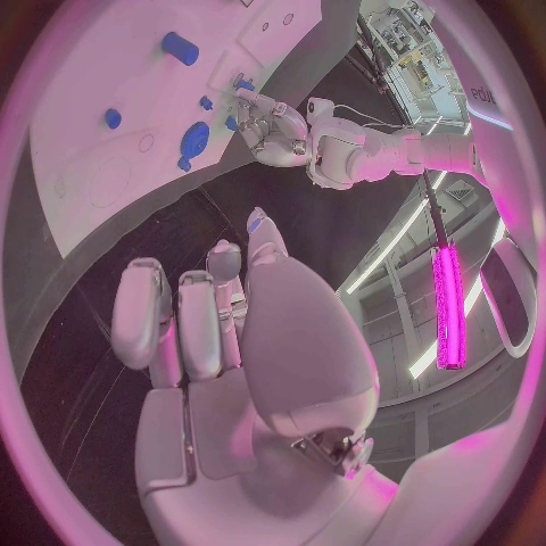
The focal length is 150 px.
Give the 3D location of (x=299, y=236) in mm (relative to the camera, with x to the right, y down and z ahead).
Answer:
(235, -218, 1115)

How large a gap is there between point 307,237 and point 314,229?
0.07m

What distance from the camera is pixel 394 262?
2.35 metres

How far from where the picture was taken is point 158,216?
2.025 ft

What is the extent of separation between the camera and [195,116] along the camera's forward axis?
17.7cm

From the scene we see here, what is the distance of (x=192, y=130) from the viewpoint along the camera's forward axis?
190 mm

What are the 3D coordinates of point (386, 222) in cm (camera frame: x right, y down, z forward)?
(104.6, -35.7, 109.6)

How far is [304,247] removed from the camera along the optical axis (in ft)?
3.78

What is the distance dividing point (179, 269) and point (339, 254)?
3.818 ft

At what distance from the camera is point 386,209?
1070 mm

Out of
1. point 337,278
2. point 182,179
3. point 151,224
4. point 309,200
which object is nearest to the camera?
point 182,179

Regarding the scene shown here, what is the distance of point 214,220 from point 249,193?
0.864 ft

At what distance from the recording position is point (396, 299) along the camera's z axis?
1.91 metres

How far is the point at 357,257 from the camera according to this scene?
1214 mm

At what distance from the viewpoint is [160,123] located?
133 mm

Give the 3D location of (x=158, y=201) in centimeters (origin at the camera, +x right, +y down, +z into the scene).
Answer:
(-22.9, -11.8, 25.9)

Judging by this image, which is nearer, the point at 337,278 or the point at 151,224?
the point at 151,224

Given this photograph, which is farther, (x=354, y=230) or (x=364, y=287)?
(x=364, y=287)

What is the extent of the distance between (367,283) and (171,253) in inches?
114.97

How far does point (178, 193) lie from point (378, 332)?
3103mm

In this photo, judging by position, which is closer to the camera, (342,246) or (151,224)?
(151,224)

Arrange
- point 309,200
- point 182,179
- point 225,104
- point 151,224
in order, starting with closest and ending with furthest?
point 225,104, point 182,179, point 151,224, point 309,200

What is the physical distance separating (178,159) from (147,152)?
8.1cm
